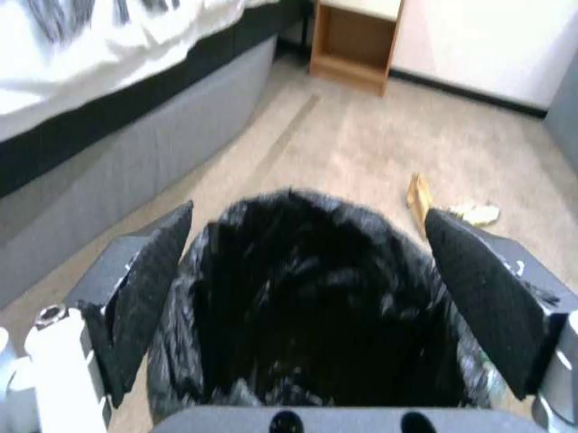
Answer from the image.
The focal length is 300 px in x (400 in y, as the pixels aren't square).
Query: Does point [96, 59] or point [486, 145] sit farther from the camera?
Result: point [486, 145]
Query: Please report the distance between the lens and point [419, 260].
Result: 12.1 in
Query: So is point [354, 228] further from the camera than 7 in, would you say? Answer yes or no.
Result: yes
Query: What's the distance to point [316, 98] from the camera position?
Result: 53.6 in
